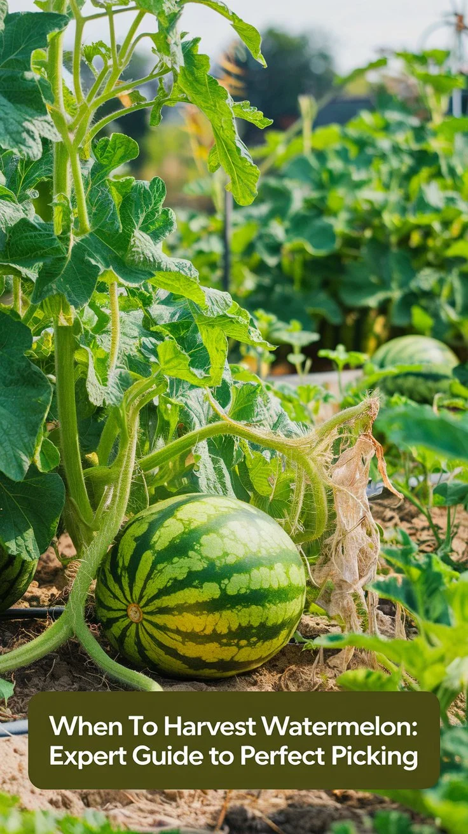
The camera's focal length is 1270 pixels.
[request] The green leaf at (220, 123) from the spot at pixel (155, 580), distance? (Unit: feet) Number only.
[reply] 1.8
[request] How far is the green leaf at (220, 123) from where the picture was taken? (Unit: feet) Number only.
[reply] 5.0
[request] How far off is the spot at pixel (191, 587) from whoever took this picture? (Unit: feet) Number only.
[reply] 4.9
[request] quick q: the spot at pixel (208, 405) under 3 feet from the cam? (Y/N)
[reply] N
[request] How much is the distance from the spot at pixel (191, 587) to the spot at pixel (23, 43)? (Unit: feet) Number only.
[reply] 2.1
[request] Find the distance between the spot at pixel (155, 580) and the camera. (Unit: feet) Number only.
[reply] 5.0
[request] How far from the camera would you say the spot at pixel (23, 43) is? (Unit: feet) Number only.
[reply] 4.6
